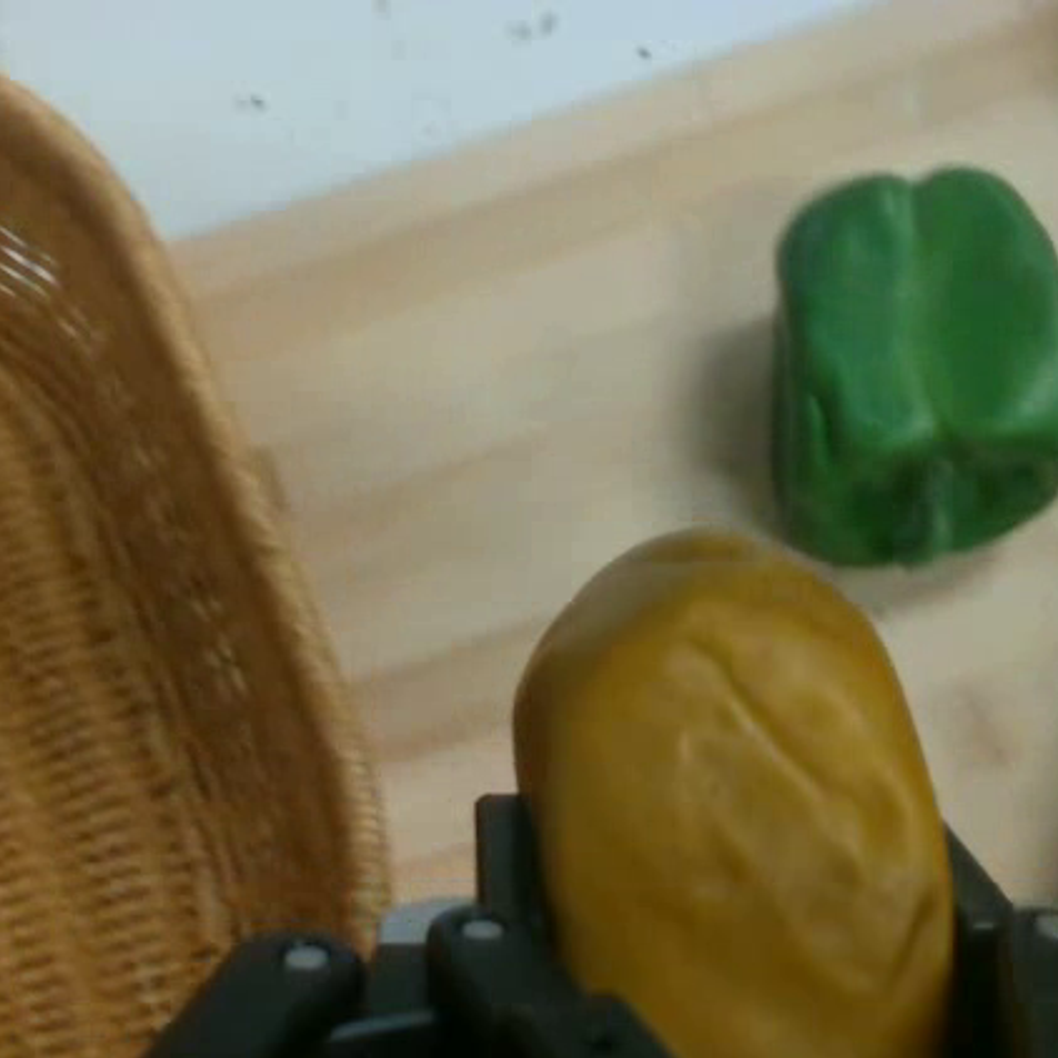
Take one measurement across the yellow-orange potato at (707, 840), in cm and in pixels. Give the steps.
Actual size ≈ 3.9 cm
Edges: (541, 882), (931, 786)
Size in the image = √((931 − 541)² + (882 − 786)²) = 402 px
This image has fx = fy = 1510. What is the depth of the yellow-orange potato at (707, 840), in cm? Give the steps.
Depth = focal length × actual size / size in the image = 1510 × 3.9 / 402 = 14.6 cm
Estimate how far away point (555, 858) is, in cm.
14.8
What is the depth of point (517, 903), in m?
0.14
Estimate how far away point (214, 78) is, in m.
0.45
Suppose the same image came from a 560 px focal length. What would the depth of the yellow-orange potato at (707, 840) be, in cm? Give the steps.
Depth = focal length × actual size / size in the image = 560 × 3.9 / 402 = 5.4 cm
